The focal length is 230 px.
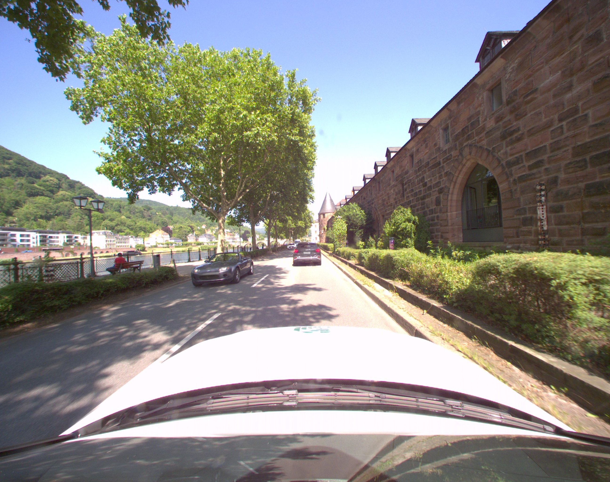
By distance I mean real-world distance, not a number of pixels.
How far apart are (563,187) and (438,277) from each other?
7.62 metres

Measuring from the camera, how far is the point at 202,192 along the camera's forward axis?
24459mm

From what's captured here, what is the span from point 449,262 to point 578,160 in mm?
6747

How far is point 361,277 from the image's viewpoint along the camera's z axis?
26.0 ft

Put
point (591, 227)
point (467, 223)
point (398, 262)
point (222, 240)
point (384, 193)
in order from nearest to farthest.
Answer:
point (398, 262) < point (591, 227) < point (467, 223) < point (222, 240) < point (384, 193)

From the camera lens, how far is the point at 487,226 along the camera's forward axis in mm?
11854

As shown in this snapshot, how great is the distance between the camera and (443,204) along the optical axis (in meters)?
14.4

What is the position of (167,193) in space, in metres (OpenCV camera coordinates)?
(-15.05, -4.85, 24.27)

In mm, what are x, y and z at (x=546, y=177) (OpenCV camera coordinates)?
(8635, -2223, 8296)

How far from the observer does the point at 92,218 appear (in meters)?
10.6

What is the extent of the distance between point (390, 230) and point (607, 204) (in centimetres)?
1146

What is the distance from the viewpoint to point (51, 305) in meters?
5.35

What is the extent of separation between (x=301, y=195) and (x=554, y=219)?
98.6 ft

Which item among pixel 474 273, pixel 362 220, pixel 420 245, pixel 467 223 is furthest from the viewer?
pixel 362 220

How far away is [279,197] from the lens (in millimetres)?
41197

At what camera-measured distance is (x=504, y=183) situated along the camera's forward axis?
10005 mm

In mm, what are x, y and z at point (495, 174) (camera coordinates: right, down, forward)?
(8614, -2947, 10530)

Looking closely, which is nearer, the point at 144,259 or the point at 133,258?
the point at 133,258

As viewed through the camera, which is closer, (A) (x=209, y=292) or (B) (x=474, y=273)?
(B) (x=474, y=273)

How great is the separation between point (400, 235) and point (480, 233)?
448cm

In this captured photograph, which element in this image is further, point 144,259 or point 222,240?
point 222,240

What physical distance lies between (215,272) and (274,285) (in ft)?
8.37

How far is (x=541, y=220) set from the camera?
849 cm
